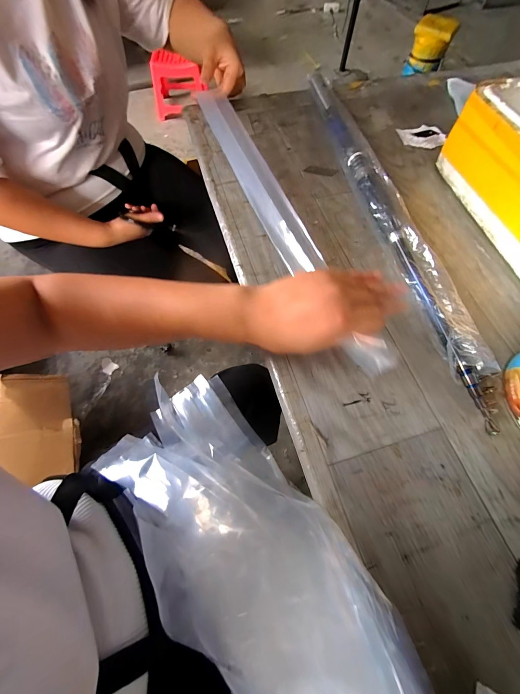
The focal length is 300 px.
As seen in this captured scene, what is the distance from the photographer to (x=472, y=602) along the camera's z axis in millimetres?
223

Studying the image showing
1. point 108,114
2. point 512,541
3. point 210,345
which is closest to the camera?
point 512,541

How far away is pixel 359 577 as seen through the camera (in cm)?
20.8

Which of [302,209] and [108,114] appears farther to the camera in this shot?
[108,114]

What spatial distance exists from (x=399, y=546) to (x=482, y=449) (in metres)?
0.120

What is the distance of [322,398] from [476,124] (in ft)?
1.299

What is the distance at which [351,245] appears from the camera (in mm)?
377

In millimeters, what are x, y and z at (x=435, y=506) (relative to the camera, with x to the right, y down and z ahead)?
(148, 134, 249)

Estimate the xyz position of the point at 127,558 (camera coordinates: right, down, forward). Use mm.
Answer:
(-162, 258, 360)

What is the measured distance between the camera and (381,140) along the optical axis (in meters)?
0.474

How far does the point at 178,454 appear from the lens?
1.355 feet

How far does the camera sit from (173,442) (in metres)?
0.432

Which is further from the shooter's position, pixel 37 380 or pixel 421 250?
pixel 37 380

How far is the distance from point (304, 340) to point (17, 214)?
0.548 meters

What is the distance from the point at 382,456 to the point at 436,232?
0.309 metres

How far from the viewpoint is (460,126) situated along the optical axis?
389 mm

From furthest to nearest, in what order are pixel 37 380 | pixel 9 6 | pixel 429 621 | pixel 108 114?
pixel 37 380
pixel 108 114
pixel 9 6
pixel 429 621

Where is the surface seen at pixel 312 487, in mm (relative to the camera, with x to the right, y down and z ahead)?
(45, 119, 250)

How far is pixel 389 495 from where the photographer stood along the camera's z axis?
251 millimetres

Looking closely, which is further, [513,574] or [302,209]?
[302,209]

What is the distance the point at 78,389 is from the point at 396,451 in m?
1.102

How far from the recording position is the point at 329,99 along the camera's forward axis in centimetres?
47.7

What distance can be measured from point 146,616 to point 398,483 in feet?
1.012
